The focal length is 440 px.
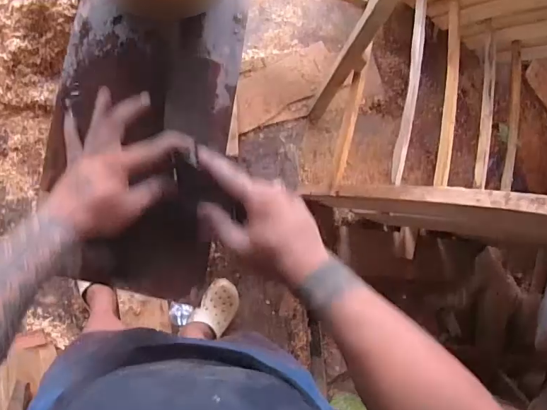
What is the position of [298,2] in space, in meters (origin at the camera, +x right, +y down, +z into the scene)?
(0.136, -0.852, 1.695)

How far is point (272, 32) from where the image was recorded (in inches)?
64.63

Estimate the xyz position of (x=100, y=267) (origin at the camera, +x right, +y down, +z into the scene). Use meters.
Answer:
(-0.209, 0.073, 0.499)

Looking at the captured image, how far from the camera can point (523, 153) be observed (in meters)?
2.362

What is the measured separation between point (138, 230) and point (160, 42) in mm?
252

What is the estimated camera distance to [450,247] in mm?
1710

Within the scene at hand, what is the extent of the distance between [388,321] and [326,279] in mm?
79

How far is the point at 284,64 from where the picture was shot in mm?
1639

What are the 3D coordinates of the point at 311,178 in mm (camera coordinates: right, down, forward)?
(140, -98, 1616)

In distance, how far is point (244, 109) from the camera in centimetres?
155.7

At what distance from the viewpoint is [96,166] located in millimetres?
435

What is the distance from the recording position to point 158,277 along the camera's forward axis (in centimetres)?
51.1

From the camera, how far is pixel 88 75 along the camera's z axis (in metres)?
0.514

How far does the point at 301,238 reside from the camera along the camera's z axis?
0.473 m
